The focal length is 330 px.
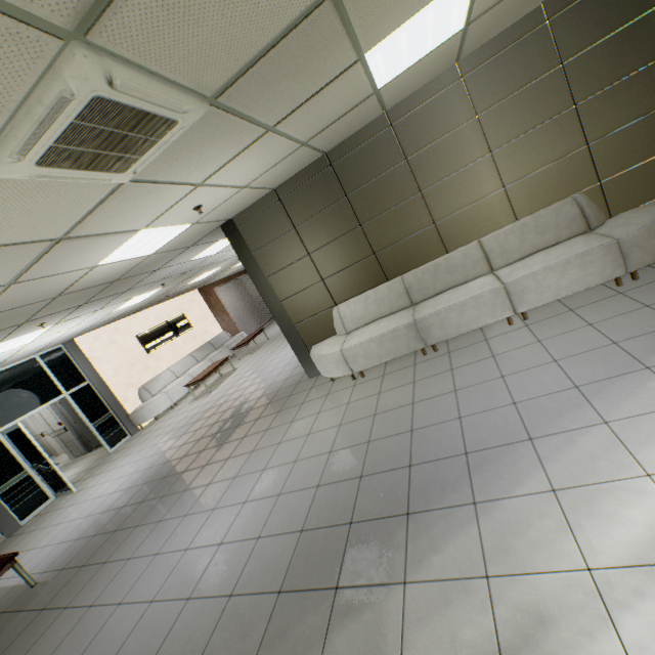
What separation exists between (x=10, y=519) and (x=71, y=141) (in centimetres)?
907

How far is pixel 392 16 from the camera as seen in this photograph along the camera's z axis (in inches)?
96.8

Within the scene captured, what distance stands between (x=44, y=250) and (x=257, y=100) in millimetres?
2443

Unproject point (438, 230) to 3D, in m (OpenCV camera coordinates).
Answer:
(1.68, -1.46, 4.95)

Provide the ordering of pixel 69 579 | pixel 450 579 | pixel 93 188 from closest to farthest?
pixel 450 579 → pixel 93 188 → pixel 69 579

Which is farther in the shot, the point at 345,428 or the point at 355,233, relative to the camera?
the point at 355,233

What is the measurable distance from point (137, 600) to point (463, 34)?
660 centimetres

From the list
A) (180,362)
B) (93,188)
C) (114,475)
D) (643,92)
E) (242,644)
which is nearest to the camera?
(242,644)

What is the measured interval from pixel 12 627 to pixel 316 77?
6657 millimetres

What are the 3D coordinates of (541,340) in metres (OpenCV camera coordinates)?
(2.42, 0.14, 3.70)

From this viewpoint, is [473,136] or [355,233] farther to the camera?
[355,233]

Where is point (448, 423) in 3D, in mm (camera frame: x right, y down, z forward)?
(1190, 939, 3215)

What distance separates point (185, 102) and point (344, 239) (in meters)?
3.49

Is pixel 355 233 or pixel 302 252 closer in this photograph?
pixel 355 233

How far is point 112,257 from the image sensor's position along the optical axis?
14.3 ft

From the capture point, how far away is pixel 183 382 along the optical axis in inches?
435

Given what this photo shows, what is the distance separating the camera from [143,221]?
374 centimetres

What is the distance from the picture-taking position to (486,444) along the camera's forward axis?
2.73 meters

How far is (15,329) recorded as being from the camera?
5.28 m

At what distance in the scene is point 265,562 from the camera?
2771 mm

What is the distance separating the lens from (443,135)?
451cm

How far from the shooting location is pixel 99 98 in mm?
1677

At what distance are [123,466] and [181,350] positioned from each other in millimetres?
5728
